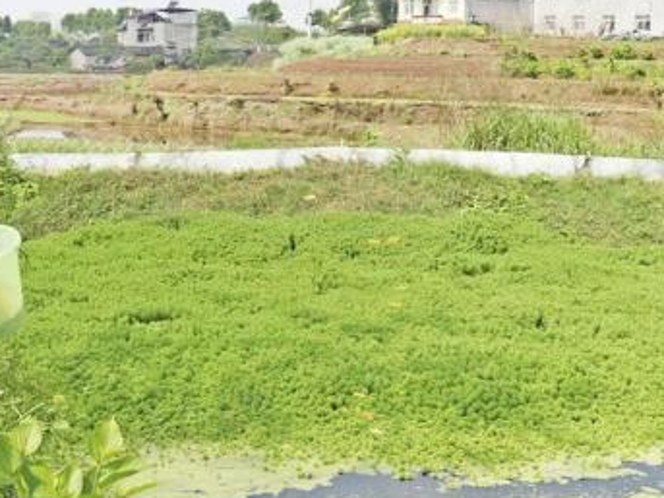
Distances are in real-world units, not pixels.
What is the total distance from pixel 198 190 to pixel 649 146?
5.62 metres

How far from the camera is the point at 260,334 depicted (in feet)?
21.6

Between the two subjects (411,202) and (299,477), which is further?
(411,202)

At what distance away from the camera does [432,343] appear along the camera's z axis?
6518mm

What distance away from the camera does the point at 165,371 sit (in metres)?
6.08

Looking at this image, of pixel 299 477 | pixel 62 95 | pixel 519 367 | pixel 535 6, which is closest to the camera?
pixel 299 477

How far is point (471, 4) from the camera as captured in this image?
4535 centimetres

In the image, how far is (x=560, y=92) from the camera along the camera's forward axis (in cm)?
2449

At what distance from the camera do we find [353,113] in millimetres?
24803

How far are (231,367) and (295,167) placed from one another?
573 cm

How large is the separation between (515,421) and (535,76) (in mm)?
22485

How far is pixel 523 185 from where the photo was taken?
442 inches

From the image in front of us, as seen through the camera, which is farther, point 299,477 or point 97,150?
point 97,150

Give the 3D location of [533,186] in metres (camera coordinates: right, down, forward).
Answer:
(2.01, -0.62, 11.21)

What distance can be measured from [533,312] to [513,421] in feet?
5.55

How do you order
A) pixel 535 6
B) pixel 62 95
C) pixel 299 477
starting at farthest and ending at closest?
pixel 535 6
pixel 62 95
pixel 299 477

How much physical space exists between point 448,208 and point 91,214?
10.7ft

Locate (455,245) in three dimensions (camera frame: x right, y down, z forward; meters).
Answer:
(1.00, -0.03, 9.08)

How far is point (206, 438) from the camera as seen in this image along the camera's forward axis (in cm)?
550

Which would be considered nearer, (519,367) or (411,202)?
(519,367)

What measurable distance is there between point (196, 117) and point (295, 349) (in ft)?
69.6

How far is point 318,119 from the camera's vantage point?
2495cm

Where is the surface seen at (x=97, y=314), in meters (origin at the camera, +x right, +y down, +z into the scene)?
(-1.41, 0.40, 6.97)
